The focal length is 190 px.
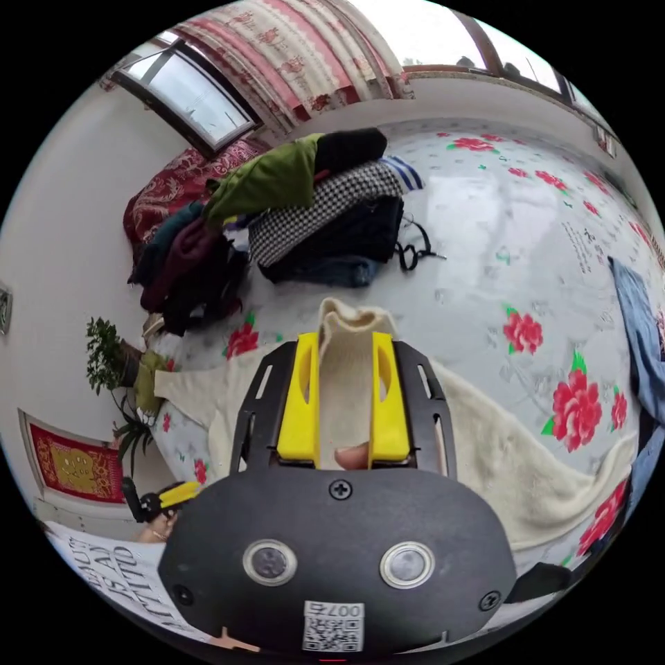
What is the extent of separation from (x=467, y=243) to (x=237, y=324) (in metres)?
0.782

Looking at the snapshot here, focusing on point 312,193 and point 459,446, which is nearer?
point 459,446

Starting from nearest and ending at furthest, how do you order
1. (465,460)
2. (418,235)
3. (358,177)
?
(465,460) → (358,177) → (418,235)

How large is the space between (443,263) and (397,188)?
0.696ft

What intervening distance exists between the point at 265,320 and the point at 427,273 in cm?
49.3

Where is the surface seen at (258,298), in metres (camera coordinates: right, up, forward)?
(-0.259, 0.150, 0.669)

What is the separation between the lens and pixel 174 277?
492mm

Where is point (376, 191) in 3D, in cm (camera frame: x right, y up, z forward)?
(10.5, 33.3, 35.8)

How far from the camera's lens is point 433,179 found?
539 millimetres

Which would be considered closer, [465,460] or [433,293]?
[465,460]

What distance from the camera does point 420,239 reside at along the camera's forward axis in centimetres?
46.2

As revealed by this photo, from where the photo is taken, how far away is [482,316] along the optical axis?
0.335 m

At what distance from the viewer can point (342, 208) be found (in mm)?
399

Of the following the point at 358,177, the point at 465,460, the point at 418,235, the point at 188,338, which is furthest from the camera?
the point at 188,338

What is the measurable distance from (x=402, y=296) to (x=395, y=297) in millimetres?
17

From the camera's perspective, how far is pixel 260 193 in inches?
13.90

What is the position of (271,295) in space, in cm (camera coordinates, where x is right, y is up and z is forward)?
(-20.3, 15.2, 64.4)

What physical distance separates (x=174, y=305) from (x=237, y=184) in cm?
52.3

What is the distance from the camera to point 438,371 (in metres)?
0.341

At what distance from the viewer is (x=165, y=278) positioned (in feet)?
1.577

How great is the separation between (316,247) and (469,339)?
431 mm

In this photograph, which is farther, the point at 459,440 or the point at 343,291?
the point at 343,291

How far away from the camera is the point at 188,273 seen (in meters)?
0.518
